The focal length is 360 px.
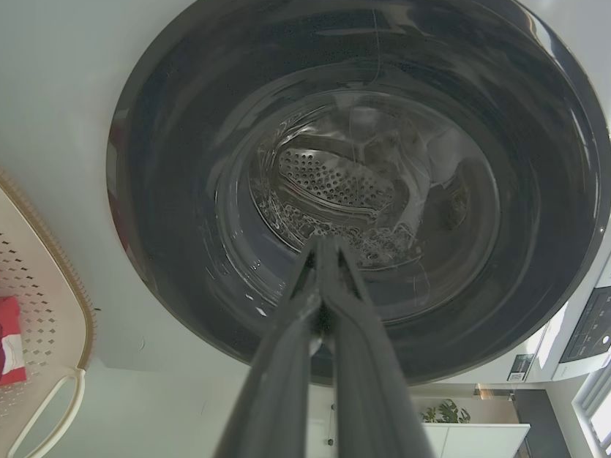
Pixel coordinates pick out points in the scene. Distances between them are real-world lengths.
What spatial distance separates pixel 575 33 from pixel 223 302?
438mm

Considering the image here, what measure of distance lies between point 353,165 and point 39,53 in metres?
0.312

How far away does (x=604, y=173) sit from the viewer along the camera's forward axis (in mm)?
281

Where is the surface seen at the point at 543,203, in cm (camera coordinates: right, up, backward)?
(21.5, 2.3, -31.3)

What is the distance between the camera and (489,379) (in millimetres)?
501

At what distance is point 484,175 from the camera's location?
1.083 ft

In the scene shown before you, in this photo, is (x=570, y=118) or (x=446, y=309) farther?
(x=446, y=309)

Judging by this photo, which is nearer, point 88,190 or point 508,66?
point 508,66

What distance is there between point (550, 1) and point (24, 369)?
0.639m

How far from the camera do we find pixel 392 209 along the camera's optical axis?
1.352 ft

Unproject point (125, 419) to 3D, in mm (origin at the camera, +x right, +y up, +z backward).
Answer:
(-397, -422, -789)

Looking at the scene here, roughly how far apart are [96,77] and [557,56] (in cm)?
38.2

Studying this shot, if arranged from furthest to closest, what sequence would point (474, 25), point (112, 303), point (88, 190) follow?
1. point (112, 303)
2. point (88, 190)
3. point (474, 25)

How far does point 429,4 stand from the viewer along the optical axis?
0.252 meters

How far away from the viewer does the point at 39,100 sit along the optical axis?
1.149 feet

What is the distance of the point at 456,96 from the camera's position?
290 mm

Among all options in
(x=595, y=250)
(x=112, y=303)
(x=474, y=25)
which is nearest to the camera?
(x=474, y=25)

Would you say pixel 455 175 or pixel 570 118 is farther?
pixel 455 175

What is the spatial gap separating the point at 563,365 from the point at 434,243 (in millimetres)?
320

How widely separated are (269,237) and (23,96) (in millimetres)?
287

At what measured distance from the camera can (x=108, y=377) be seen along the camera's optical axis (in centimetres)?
73.4

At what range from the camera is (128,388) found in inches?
31.43

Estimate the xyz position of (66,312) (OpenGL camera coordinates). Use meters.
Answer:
(-0.288, -0.100, -0.436)
